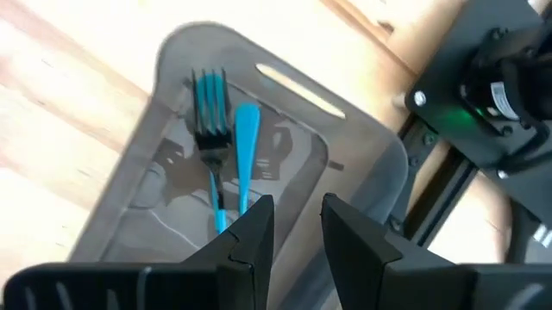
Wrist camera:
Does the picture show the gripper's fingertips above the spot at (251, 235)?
yes
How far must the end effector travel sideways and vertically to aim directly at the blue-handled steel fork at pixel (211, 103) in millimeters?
53 millimeters left; 23 millimeters up
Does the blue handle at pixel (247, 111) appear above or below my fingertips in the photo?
above
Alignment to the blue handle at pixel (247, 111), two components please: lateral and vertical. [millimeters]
30 millimeters left; 15 millimeters up
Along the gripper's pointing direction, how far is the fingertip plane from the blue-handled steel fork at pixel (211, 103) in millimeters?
around 94 millimeters
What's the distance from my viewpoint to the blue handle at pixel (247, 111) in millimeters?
around 205 millimeters
